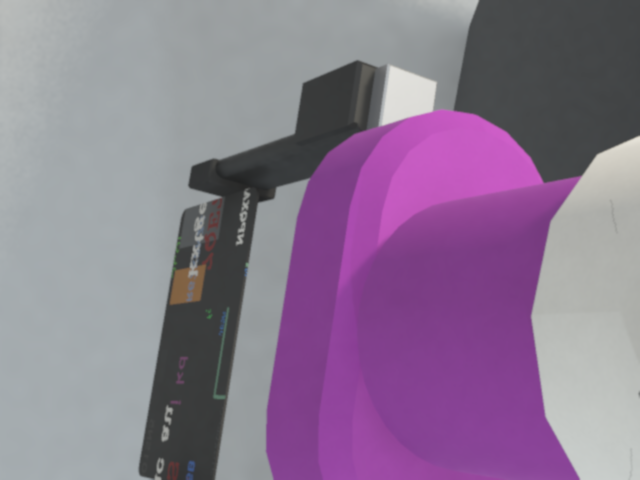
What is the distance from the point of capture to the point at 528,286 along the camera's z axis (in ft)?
0.510

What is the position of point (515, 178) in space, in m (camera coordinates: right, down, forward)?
(0.040, -0.013, 0.219)

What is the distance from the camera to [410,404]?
7.20 inches

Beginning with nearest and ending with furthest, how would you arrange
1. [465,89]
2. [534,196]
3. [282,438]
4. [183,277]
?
1. [534,196]
2. [282,438]
3. [183,277]
4. [465,89]

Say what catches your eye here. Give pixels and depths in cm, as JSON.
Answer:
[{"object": "card", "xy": [199, 339], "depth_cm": 31.4}]

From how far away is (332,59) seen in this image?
1.749 metres

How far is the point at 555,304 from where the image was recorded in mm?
142

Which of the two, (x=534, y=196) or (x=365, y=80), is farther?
(x=365, y=80)

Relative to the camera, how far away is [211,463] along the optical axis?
0.289 meters

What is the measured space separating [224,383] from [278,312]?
48.87 inches

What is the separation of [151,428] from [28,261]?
4.101 feet

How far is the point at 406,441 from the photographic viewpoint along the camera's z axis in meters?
0.193

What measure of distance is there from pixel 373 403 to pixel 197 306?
0.448ft

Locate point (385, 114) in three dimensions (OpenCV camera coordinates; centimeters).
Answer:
(1.5, -2.8, 24.0)

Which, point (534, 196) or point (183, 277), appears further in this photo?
point (183, 277)

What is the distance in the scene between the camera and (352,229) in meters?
0.202

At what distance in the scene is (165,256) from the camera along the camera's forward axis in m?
1.553

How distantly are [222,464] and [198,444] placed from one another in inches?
45.43
